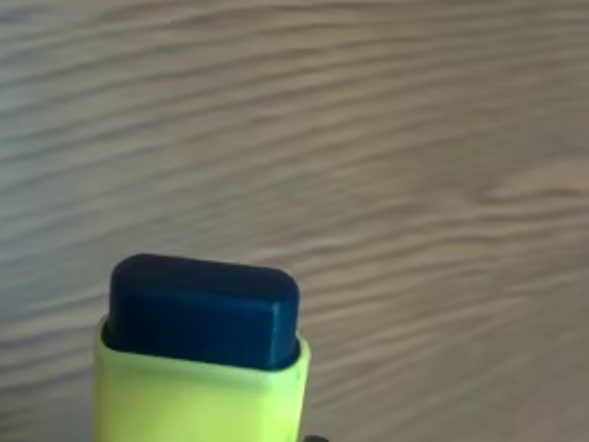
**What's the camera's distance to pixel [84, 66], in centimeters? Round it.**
around 29 centimeters

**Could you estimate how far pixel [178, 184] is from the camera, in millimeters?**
around 316 millimeters

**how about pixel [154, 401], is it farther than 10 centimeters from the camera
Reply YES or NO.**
NO

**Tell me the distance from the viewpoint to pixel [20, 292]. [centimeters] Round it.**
around 27 centimeters

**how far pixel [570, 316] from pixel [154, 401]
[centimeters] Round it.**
around 43 centimeters

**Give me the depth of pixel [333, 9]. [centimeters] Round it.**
around 38 centimeters

